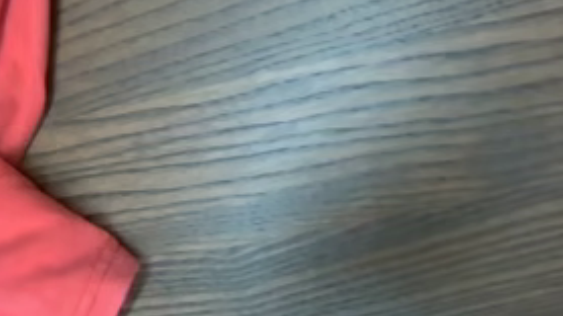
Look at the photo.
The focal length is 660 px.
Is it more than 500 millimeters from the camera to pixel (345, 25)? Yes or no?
No
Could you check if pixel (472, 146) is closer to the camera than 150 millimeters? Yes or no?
No
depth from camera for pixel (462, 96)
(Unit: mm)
279 millimeters
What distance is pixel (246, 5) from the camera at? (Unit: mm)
288 millimeters
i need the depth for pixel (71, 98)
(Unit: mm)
299 millimeters
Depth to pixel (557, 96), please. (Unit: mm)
275 millimeters
